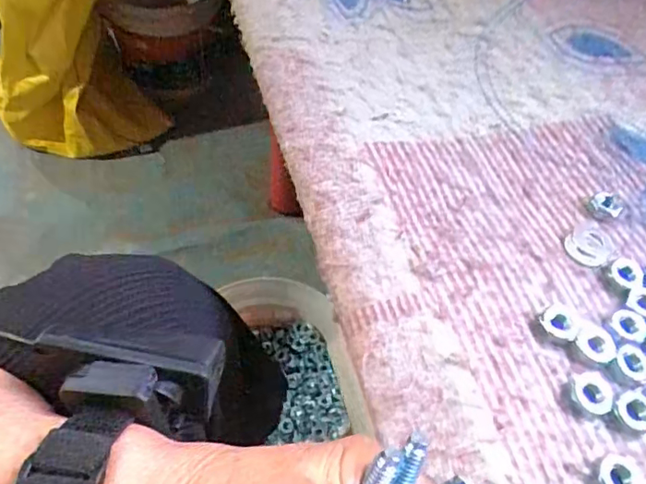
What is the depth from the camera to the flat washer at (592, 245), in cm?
27.4
